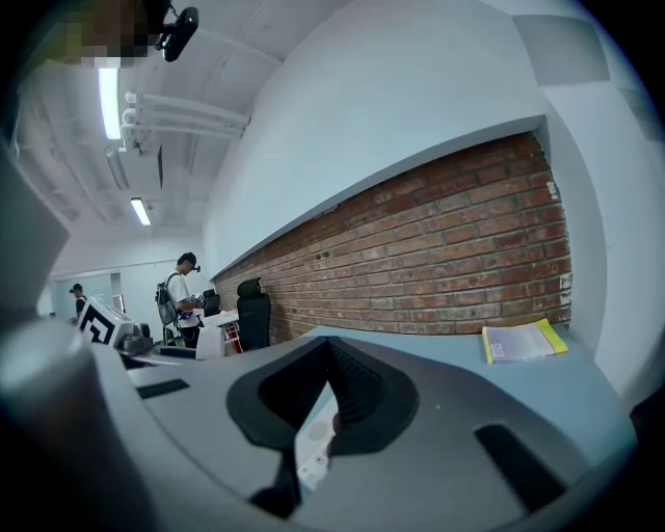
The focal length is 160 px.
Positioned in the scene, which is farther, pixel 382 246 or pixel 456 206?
pixel 382 246

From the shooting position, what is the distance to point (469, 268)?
454 mm

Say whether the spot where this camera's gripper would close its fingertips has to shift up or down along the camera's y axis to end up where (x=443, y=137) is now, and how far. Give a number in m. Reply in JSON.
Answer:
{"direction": "up", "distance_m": 0.432}

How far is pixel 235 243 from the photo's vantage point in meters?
1.58

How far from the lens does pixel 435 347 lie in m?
0.47

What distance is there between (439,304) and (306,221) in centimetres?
84.3

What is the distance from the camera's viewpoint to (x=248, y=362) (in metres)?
0.06

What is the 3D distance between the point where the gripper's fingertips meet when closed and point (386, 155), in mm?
593

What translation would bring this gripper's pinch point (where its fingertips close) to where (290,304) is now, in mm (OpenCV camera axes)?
(-326, 288, 1087)

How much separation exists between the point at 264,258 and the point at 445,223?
139.6 centimetres

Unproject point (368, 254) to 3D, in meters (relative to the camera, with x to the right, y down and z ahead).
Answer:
(0.167, -0.037, 0.718)

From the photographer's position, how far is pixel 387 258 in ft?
2.17

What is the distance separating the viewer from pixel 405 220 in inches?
23.16

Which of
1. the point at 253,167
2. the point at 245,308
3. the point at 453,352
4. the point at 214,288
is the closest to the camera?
the point at 453,352

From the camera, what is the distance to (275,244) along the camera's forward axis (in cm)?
124.0

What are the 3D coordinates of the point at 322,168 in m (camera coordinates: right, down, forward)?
(-0.045, -0.431, 0.662)

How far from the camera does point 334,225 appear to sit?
82.9 cm

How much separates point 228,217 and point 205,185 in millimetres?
1631

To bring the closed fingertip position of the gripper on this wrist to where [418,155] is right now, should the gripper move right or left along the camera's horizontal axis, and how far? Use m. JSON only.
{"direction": "right", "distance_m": 0.288}

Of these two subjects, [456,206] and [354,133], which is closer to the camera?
[456,206]

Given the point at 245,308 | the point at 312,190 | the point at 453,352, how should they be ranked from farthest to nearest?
the point at 245,308 > the point at 312,190 > the point at 453,352

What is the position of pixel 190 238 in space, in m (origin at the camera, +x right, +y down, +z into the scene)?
(-4.055, -0.674, 3.557)

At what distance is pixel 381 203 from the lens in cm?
64.4

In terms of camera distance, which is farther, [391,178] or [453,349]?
[391,178]

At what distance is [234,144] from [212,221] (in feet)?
5.22

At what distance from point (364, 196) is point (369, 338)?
662mm

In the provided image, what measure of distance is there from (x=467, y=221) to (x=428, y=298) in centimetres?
32.3
